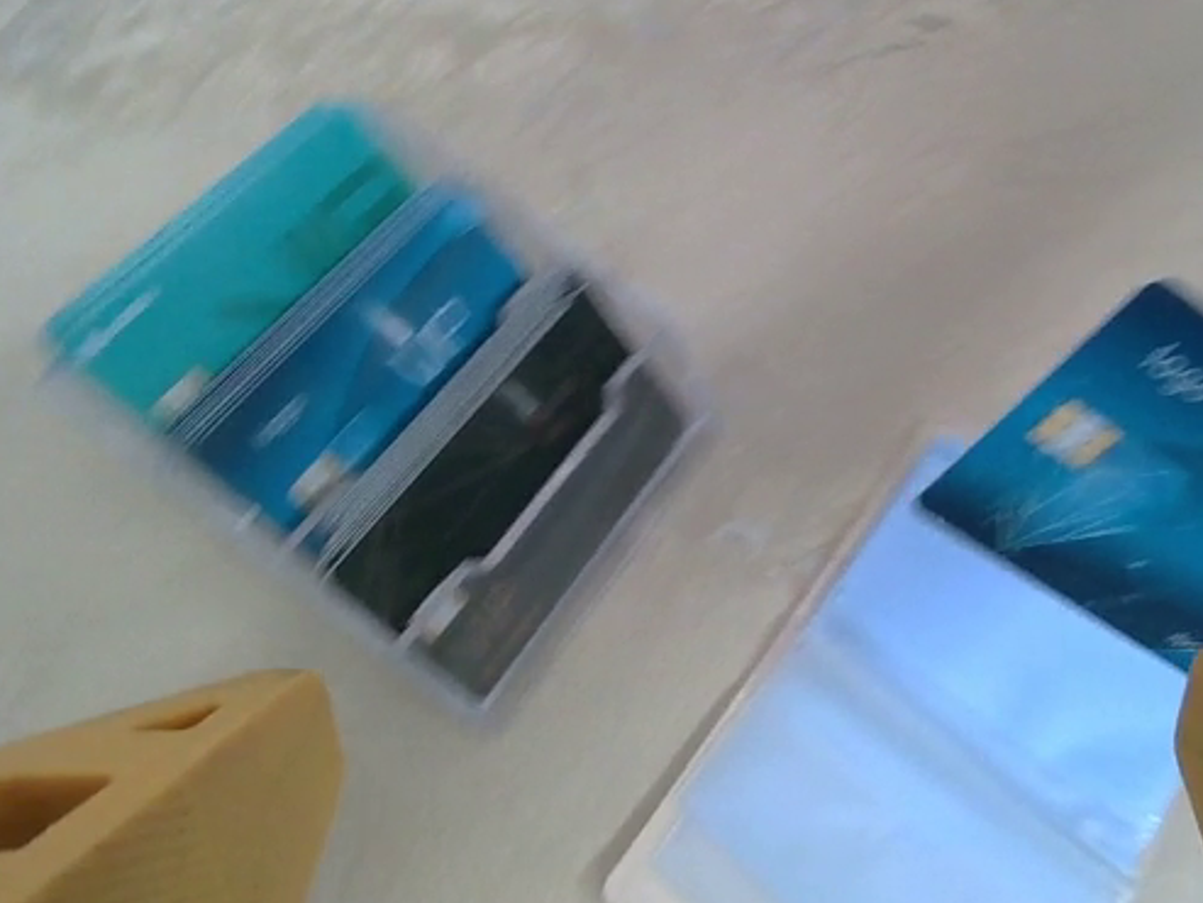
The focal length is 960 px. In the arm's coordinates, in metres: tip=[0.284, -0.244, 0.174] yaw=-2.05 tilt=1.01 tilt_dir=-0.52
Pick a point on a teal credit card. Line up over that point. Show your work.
Teal credit card: pixel (181, 306)
Where the gripper would land: (700, 833)
Error right in the image ≈ -0.125 m
Error up in the image ≈ 0.102 m
Image right, in the arm's axes = (cos(yaw), sin(yaw)) = (cos(-2.05), sin(-2.05)) = (-0.461, -0.887)
Image up, in the arm's axes = (-sin(yaw), cos(yaw)) = (0.887, -0.461)
Move = error right · image right + error up · image up = -0.125 · (-0.461, -0.887) + 0.102 · (0.887, -0.461) = (0.148, 0.064) m
Target = tip + move = (0.284, -0.244) + (0.148, 0.064) = (0.432, -0.180) m
Length of the move = √(0.148² + 0.064²) = 0.161 m
Already lined up (within 0.02 m)? 0.161 ≥ 0.02, so no
